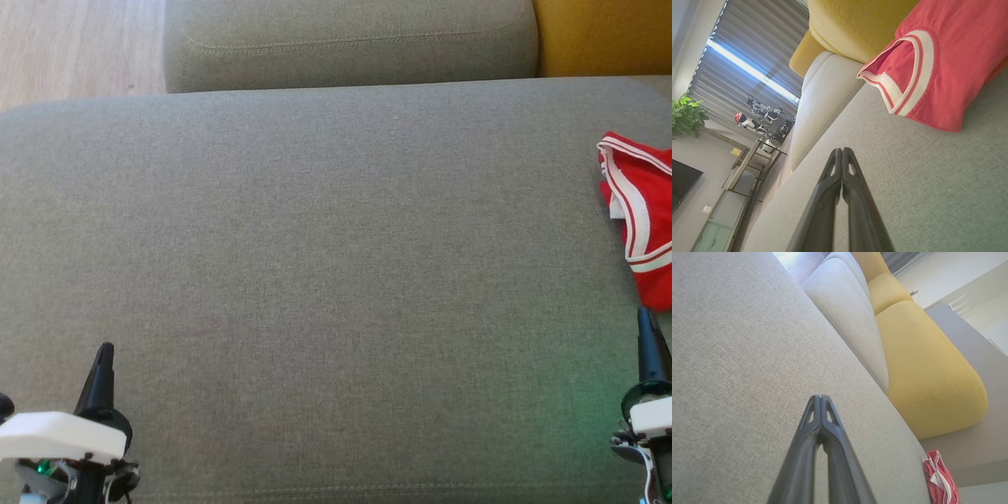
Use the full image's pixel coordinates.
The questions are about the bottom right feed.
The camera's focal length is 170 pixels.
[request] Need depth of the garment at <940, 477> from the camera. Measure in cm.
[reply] About 46.6 centimetres.
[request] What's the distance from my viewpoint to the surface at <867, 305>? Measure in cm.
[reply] That's 124.0 centimetres.
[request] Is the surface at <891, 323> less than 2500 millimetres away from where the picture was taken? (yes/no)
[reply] yes
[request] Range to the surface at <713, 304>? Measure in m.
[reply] It's roughly 0.161 metres from the lens.
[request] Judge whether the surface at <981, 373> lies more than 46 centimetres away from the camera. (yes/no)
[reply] yes
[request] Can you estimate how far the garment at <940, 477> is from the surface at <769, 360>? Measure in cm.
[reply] My estimate is 52.7 centimetres.
